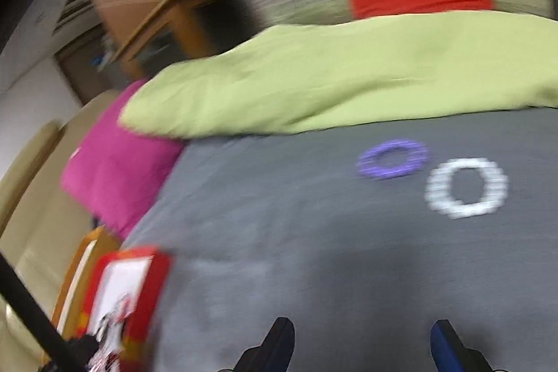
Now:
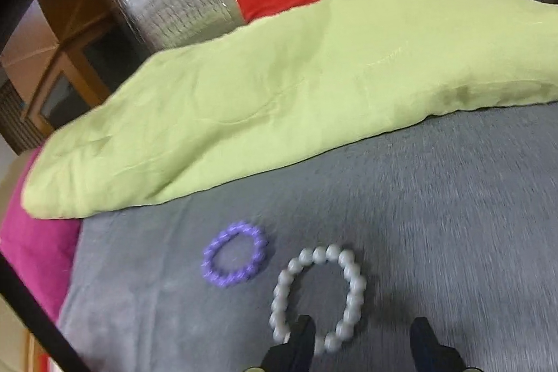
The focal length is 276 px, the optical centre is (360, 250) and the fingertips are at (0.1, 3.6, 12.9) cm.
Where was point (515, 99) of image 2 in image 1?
out of view
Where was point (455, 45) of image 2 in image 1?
[546, 61]
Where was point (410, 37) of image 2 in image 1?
[516, 51]
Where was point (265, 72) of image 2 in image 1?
[409, 51]
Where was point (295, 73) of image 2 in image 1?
[434, 58]
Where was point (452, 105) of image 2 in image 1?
[543, 100]
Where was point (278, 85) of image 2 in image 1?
[422, 63]
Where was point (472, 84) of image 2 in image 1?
[556, 88]
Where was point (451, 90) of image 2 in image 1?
[542, 90]
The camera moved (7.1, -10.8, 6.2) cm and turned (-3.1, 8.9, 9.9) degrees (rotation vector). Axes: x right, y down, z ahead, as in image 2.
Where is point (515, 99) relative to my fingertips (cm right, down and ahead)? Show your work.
Match in image 1: out of view, so can't triangulate
Depth ~ 19.5 cm
Right of the camera ~ 14.2 cm
Down from the camera ~ -13.8 cm
Offset = (right, down, depth) - fingertips = (14.2, -13.8, 19.5) - (0.1, 3.6, 12.9) = (14.1, -17.4, 6.6) cm
Between the fingers? no
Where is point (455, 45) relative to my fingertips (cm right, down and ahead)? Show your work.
Match in image 1: (546, 61)
Lens distortion: too large to triangulate
Depth ~ 16.8 cm
Right of the camera ~ 7.7 cm
Down from the camera ~ -16.6 cm
Offset = (right, down, depth) - fingertips = (7.7, -16.6, 16.8) - (0.1, 3.6, 12.9) = (7.6, -20.2, 3.9) cm
Between the fingers? no
